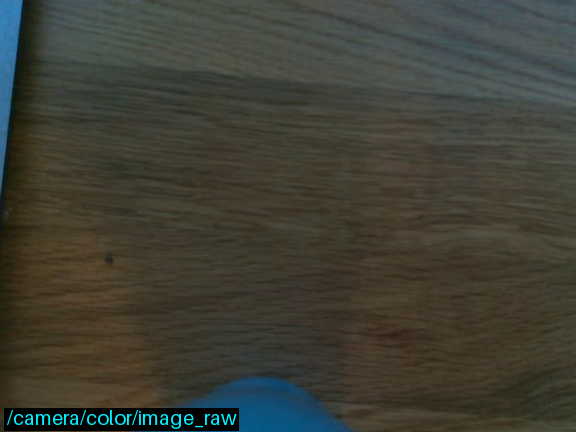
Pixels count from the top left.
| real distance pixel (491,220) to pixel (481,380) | 5 centimetres |
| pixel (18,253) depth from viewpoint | 18 centimetres |
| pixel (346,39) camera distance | 19 centimetres |
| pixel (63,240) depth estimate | 18 centimetres |
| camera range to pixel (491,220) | 19 centimetres |
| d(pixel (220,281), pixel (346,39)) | 9 centimetres |
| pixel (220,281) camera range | 18 centimetres |
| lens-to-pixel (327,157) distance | 18 centimetres |
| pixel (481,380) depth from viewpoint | 18 centimetres |
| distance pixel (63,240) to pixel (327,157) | 9 centimetres |
